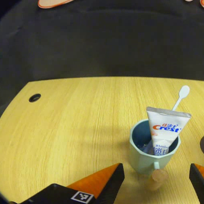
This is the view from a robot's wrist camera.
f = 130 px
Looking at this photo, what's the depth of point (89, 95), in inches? 18.7 in
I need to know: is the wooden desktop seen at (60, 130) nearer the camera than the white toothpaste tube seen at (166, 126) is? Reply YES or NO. NO
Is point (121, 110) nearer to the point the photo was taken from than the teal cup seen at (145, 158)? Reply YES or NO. NO
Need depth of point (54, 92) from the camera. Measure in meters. 0.505 m
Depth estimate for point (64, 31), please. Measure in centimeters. 40.2 cm
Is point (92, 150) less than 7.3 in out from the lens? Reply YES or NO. NO
